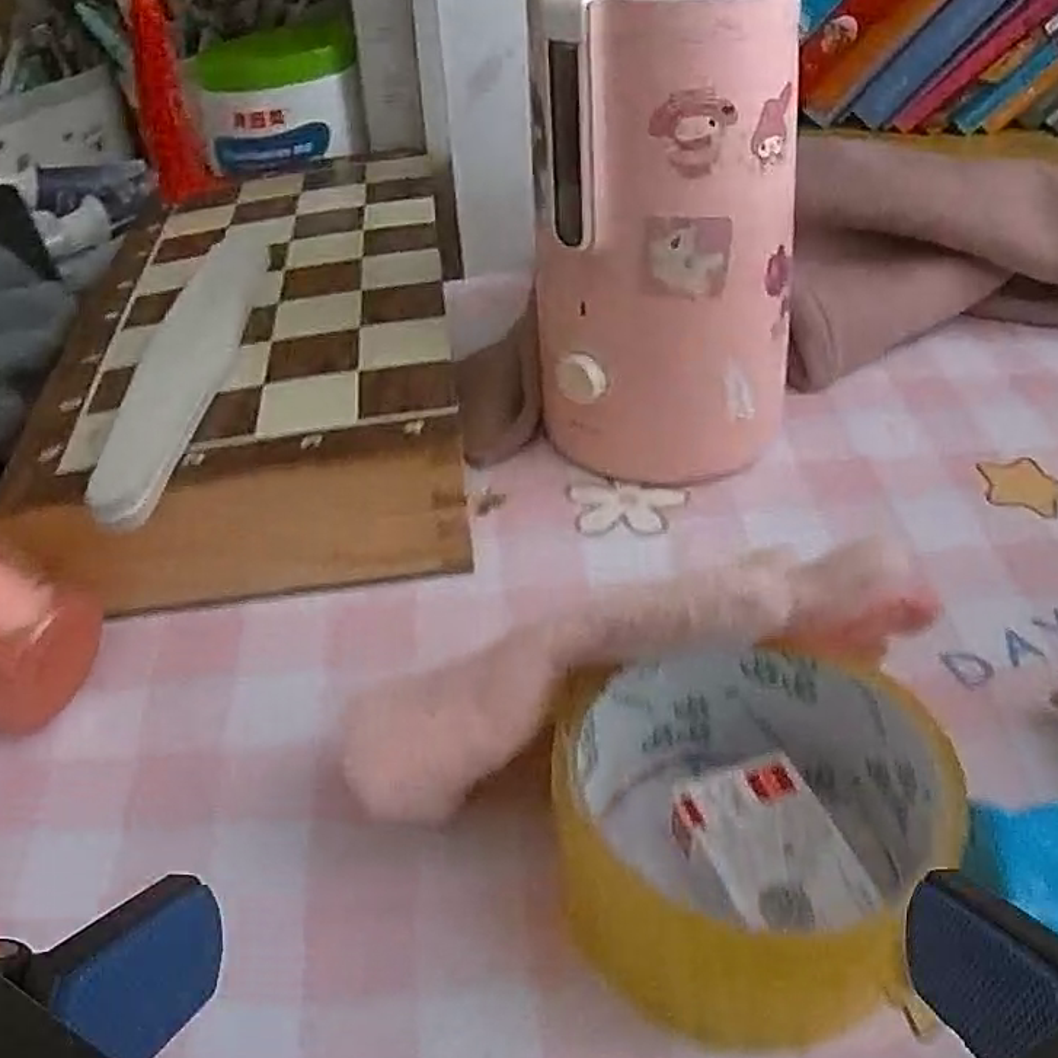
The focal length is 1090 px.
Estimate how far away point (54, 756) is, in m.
0.279
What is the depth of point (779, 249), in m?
0.319
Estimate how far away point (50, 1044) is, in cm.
7.5
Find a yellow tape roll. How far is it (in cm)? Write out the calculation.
Position in the image: (712, 978)
Endpoints: (560, 864), (967, 833)
Size in pixels = √((967 − 560)² + (864 − 833)²) = 408 px
Actual size ≈ 8.2 cm
Depth = focal length × actual size / size in pixels = 1090 × 8.2 / 408 = 21.9 cm
